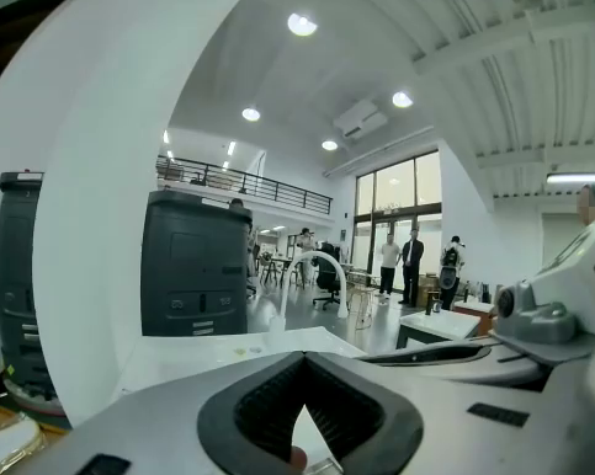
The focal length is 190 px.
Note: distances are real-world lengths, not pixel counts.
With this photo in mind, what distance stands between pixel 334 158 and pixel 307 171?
1.205 m

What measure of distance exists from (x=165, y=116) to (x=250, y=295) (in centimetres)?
306.4

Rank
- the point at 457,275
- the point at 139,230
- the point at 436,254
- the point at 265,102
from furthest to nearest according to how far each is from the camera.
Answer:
the point at 265,102, the point at 436,254, the point at 457,275, the point at 139,230

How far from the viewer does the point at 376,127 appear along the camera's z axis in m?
5.032

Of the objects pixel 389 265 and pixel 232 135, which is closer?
pixel 389 265

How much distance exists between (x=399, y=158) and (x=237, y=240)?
6379 mm

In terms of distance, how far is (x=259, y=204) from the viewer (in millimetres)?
6032

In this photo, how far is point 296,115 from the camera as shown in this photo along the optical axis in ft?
16.645

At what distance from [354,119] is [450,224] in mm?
3802

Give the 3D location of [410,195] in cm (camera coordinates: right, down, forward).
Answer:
(336.4, -134.7, 508.1)

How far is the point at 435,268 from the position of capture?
399.9cm

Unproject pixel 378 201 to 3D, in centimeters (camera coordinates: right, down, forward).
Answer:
(276.5, -129.1, 610.0)

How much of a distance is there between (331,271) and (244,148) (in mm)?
5073

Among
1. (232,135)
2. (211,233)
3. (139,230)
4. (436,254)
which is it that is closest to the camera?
(139,230)

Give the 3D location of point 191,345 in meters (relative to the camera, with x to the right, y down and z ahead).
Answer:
(-0.339, 0.332, 0.481)

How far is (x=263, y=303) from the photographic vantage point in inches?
116.47

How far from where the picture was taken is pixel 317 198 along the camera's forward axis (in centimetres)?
685.0

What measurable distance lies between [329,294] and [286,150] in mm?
5209

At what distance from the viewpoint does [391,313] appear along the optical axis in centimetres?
288.0

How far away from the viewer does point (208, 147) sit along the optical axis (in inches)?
212.74

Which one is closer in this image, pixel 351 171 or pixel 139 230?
pixel 139 230

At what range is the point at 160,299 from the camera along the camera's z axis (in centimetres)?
65.1
